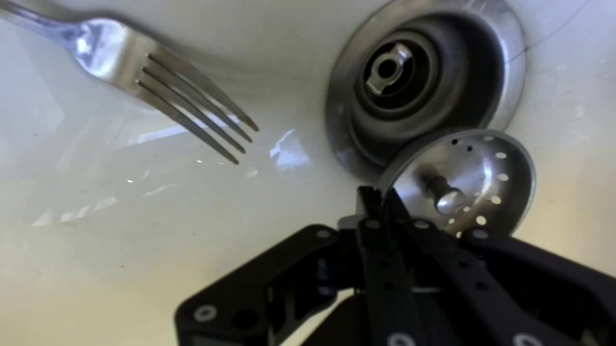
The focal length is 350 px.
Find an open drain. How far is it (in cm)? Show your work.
Pixel: (462, 81)
Edge pixels: (325, 114), (523, 34)
Size in pixels = √((523 − 325)² + (114 − 34)²) = 214 px
Real size ≈ 10.6 cm
Distance = focal length × real size ÷ size in pixels = 350 × 10.6 ÷ 214 = 17.3 cm
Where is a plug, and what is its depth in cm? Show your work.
Pixel: (481, 177)
Edge pixels: (378, 183), (534, 181)
Size in pixels = √((534 − 378)² + (183 − 181)²) = 156 px
Real size ≈ 7.4 cm
Distance = focal length × real size ÷ size in pixels = 350 × 7.4 ÷ 156 = 16.6 cm
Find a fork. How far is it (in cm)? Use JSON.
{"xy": [110, 53], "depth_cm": 13.6}
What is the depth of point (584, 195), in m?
0.24
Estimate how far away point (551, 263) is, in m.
0.10
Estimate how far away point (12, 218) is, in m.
0.17
